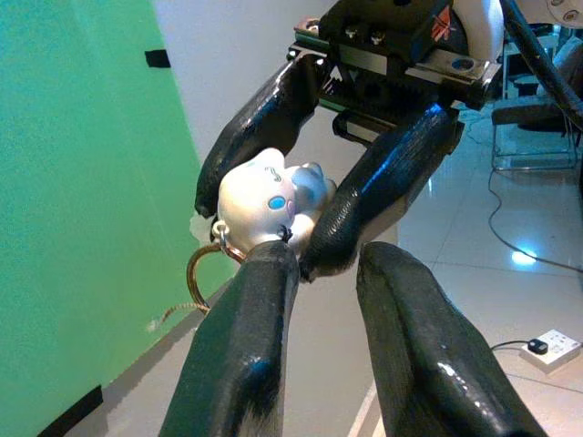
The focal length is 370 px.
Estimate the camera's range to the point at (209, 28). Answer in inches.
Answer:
Approx. 17.1 in
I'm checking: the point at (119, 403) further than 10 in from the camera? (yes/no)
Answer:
Yes
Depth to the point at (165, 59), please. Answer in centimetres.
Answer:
Approx. 37.6 cm
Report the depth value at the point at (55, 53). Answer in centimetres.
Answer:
Approx. 29.0 cm
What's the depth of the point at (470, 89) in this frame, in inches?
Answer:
Approx. 4.7 in
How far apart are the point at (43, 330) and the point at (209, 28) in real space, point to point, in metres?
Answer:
Approx. 0.358 m
